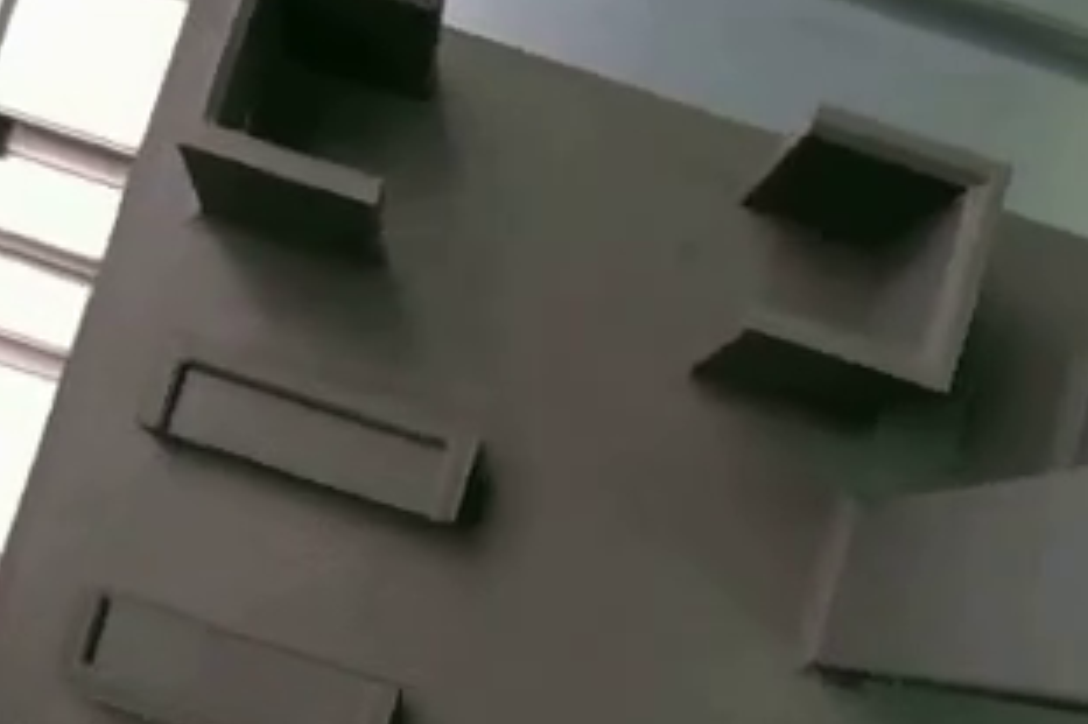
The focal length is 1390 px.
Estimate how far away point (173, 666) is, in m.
0.24
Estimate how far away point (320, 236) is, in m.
0.24
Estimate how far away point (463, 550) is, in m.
0.25
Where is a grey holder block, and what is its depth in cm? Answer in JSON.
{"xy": [876, 222], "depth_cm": 23.9}
